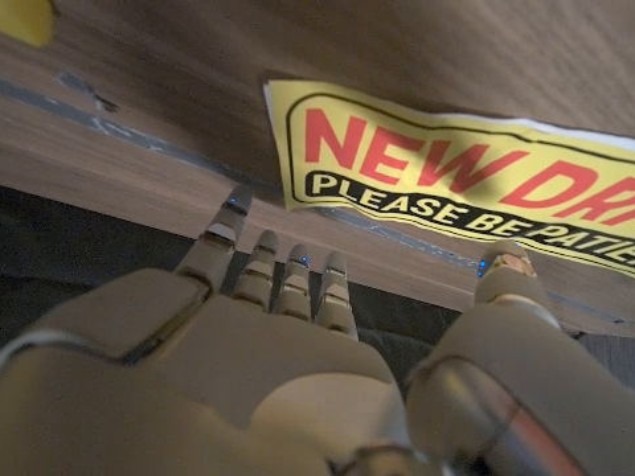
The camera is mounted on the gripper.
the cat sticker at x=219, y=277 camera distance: No cat sticker in view.
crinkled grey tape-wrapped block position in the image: Not in this picture.
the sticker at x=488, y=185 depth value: 13.1 cm.
